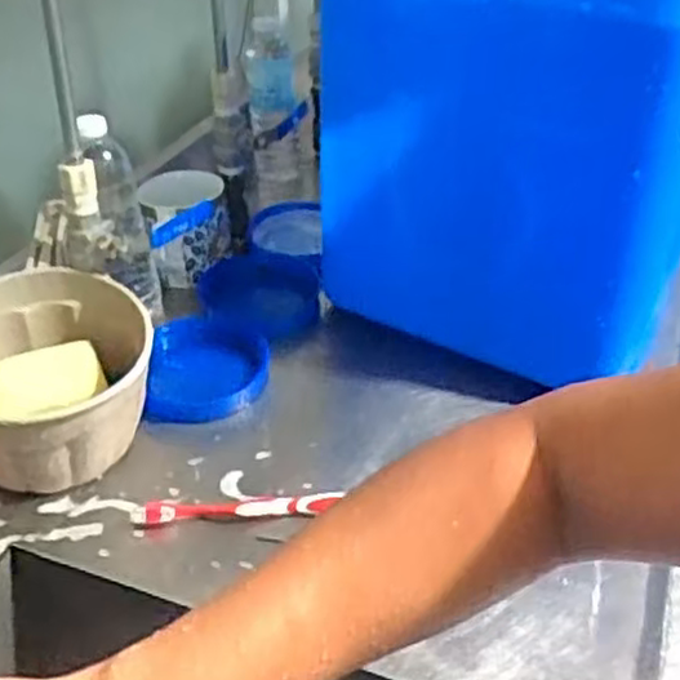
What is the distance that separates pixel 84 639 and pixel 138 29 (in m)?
0.734

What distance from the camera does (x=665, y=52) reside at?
0.593m

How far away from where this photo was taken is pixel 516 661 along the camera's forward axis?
0.587m

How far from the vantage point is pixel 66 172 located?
2.301 feet

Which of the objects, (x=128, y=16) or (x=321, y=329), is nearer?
(x=321, y=329)

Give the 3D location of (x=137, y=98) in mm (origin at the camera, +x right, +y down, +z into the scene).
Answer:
(-281, -335, 1209)

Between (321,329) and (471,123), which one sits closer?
(471,123)

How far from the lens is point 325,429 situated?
2.482 feet

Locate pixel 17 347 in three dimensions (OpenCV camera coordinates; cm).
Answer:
(-27.0, 0.5, 75.3)

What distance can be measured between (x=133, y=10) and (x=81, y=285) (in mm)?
479

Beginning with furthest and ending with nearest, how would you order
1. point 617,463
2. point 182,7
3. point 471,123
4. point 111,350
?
point 182,7 > point 111,350 > point 471,123 > point 617,463

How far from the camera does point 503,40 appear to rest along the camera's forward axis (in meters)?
0.602

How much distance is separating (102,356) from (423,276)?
0.284m

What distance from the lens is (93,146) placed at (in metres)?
0.791

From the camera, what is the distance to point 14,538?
665 millimetres

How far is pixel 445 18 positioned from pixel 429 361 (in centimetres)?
32.5

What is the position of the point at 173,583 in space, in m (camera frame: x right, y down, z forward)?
(-0.117, 0.172, 0.646)

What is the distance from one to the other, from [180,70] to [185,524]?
70.6cm

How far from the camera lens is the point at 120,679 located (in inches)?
14.17

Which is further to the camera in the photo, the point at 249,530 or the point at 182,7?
the point at 182,7

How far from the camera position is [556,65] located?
607 mm

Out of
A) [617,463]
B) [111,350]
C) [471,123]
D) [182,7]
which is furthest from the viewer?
[182,7]

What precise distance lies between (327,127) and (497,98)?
156 millimetres
